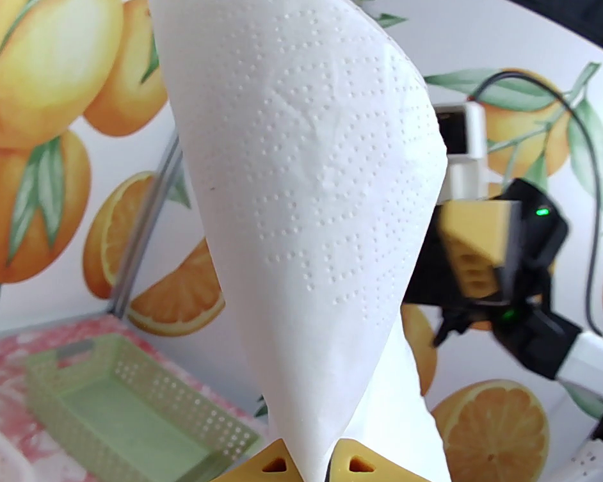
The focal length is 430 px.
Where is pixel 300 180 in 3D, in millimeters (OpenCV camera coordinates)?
(0, -9, 63)

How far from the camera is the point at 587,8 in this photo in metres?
2.555

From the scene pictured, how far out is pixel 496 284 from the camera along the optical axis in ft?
0.700

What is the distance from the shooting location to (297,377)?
6.7 cm

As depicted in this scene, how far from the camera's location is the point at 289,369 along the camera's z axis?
0.067 metres

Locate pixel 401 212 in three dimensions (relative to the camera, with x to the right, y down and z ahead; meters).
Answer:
(0.016, -0.005, 0.067)

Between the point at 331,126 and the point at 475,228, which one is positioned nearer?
the point at 331,126

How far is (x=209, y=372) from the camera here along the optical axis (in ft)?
2.774

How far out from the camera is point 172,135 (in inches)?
32.68

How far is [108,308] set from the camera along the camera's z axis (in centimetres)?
88.5

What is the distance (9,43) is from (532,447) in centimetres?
106.0

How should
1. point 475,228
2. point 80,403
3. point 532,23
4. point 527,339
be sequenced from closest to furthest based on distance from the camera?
1. point 475,228
2. point 527,339
3. point 80,403
4. point 532,23

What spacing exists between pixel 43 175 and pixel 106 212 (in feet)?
0.624

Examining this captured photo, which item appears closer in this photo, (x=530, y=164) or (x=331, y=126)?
(x=331, y=126)

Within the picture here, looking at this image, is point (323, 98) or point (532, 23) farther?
point (532, 23)

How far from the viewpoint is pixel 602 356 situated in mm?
323

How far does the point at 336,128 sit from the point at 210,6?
0.094 ft

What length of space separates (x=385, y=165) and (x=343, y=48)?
0.019 metres

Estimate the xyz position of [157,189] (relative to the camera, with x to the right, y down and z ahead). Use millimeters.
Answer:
(-297, -105, 852)

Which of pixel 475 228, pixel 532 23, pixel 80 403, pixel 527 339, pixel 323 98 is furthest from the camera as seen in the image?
pixel 532 23

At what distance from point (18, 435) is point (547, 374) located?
60.5 cm

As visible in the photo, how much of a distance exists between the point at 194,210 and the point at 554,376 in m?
0.710

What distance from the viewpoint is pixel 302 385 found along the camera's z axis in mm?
67
